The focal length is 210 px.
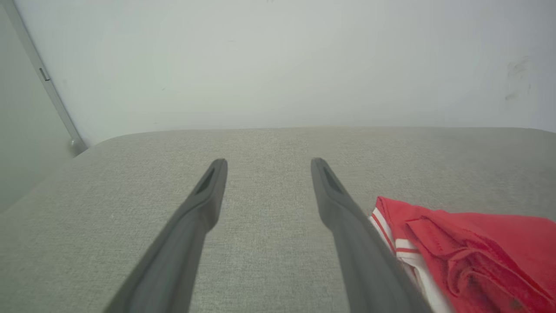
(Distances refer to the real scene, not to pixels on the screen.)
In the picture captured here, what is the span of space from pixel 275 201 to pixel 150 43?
0.583 meters

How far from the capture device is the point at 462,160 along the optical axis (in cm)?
33.7

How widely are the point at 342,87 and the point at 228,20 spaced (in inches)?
14.31

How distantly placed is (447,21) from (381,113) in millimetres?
285

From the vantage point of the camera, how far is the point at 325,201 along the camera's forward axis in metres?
0.082

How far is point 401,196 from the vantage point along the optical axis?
27.0 cm

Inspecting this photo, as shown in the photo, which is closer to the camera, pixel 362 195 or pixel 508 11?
pixel 362 195

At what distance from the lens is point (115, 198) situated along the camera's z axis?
0.286 meters

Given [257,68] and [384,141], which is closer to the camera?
[384,141]

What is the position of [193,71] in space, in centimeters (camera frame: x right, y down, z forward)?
(-23.8, -22.3, 61.7)

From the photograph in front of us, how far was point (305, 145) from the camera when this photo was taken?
0.392 m

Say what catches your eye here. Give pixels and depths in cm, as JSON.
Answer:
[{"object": "garment", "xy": [478, 243], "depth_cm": 15.5}]

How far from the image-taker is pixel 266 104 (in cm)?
66.3

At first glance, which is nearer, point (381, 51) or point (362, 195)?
point (362, 195)

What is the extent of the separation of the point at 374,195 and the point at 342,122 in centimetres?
44.9

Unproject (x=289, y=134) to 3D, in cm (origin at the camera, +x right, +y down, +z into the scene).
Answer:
(2.9, -2.9, 44.1)

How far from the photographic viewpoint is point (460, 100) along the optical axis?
64.3 centimetres

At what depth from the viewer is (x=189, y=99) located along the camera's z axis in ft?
2.177
